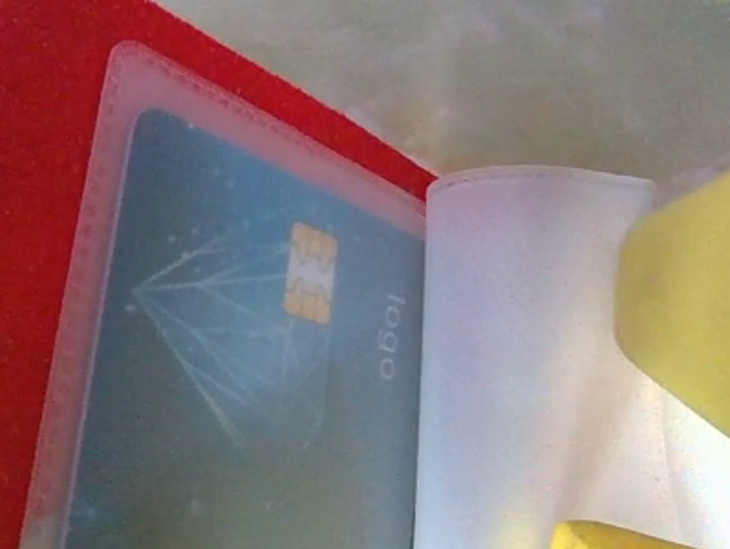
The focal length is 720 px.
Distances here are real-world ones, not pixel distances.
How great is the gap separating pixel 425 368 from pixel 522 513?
22 millimetres

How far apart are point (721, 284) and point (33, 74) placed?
2.52 inches

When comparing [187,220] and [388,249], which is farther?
[388,249]

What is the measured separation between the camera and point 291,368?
84mm

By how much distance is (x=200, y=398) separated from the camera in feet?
0.24

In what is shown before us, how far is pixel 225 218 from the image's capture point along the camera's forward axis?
7.6 cm

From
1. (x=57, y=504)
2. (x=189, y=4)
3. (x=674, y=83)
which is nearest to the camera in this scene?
(x=57, y=504)

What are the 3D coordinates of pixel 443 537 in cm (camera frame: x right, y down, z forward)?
(1.0, 3.5, 9.7)

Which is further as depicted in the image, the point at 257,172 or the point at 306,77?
the point at 306,77

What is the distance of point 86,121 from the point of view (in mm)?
63

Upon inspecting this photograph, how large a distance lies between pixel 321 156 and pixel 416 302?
25 millimetres

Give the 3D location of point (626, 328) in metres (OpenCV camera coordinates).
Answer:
(0.029, 0.006, 0.084)

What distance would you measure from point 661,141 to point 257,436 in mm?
96

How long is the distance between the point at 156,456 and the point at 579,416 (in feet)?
0.19

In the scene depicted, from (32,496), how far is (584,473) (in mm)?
71

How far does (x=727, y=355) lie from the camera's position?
6.8cm

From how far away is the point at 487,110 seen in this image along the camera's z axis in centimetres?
12.5

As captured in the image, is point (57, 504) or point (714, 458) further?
point (714, 458)

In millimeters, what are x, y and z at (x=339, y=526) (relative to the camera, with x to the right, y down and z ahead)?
(-3, 31, 88)

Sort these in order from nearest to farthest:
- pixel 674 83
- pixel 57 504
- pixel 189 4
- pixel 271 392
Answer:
pixel 57 504, pixel 271 392, pixel 189 4, pixel 674 83

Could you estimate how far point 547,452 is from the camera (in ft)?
0.32

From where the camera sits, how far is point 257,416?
8.0 centimetres

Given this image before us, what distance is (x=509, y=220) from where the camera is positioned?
3.85 inches
